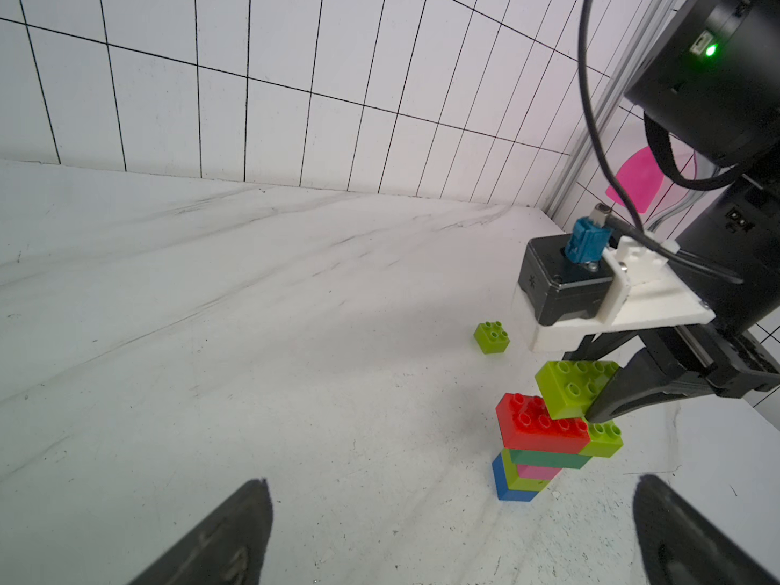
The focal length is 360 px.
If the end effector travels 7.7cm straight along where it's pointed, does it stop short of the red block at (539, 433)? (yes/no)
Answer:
Yes.
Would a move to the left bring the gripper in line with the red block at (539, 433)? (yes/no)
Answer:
No.
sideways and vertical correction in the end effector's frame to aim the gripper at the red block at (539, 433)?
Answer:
Right: 6.6cm and down: 10.9cm.
